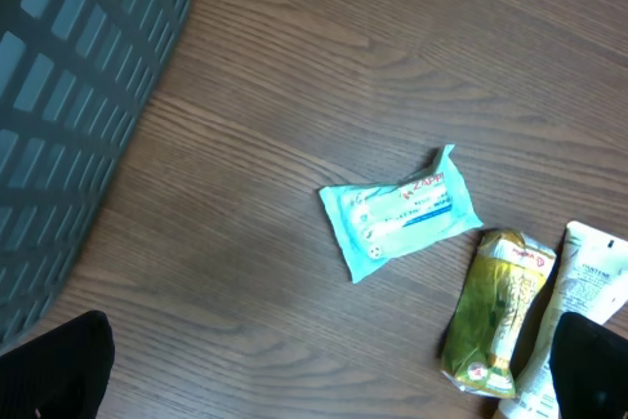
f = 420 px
Measured against the claw, the white tube lies right.
Moving straight along its axis, the tool tip reaches the level of the teal packet at (391, 219) after 9.2 inches.
The remaining forward travel before the fingers are even with the white tube is 8.7 inches.
Ignoring sideways offset, the green snack packet at (513, 262) is ahead of the fingertips along the approach axis by 8.2 inches.
